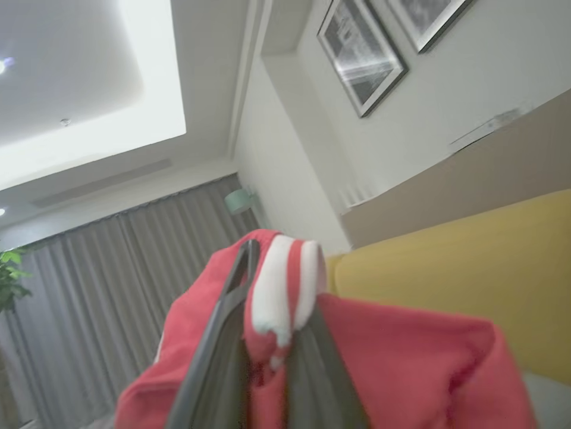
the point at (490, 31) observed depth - 4 feet.
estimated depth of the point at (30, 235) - 10 feet.
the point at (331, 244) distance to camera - 7 feet.
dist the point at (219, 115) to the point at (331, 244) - 6 feet.
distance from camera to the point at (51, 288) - 10 feet.
